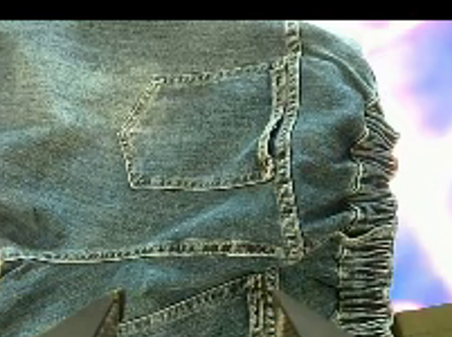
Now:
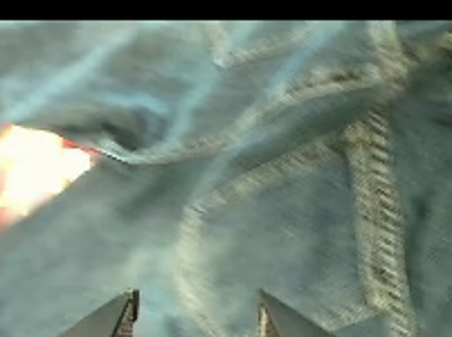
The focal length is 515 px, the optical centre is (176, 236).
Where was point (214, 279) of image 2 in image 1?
out of view
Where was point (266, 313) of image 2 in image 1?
on the gripper
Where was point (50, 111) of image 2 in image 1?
out of view
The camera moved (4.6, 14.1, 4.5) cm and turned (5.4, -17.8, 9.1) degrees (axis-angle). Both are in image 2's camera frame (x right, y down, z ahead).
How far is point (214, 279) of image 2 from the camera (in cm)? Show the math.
Match in image 1: out of view, so can't triangulate
Depth ≈ 39.9 cm
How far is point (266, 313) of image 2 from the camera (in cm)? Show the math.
Match in image 1: it moves with the camera, so can't triangulate
Depth ≈ 14.7 cm
